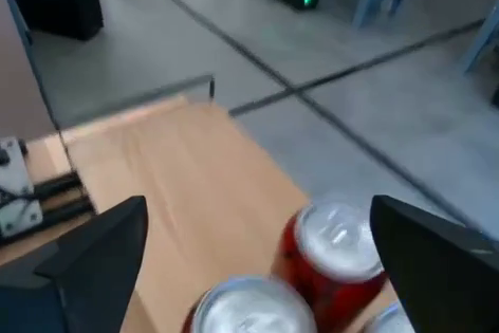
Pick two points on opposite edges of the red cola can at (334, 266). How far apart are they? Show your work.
Actual size ≈ 6.2 cm
Endpoints: (299, 212), (362, 309)
Apparent size = √((362 - 299)² + (309 - 212)²) = 116 px
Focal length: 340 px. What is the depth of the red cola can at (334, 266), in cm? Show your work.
Depth = focal length × actual size / apparent size = 340 × 6.2 / 116 = 18.2 cm
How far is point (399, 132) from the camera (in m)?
1.998
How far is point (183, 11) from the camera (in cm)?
292.0
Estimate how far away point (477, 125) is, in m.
2.116
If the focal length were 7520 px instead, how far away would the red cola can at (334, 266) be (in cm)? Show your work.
Depth = focal length × actual size / apparent size = 7520 × 6.2 / 116 = 401.9 cm
